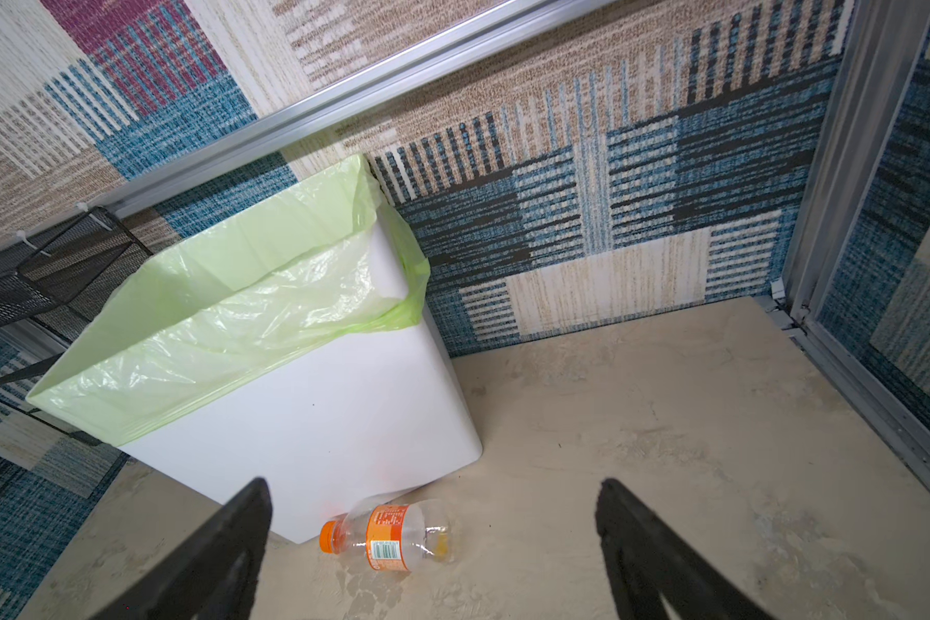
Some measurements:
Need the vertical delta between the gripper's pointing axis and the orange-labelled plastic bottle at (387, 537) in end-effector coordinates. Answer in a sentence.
The gripper's vertical error to the orange-labelled plastic bottle at (387, 537), expressed in its own frame, is 26.5 cm down.
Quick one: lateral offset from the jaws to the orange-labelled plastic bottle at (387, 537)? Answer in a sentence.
To line the gripper up with the orange-labelled plastic bottle at (387, 537), it needs to move 4.6 cm left.
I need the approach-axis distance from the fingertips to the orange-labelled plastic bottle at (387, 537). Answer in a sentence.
Projected onto the approach axis, the distance from the fingertips to the orange-labelled plastic bottle at (387, 537) comes to 15.5 cm.
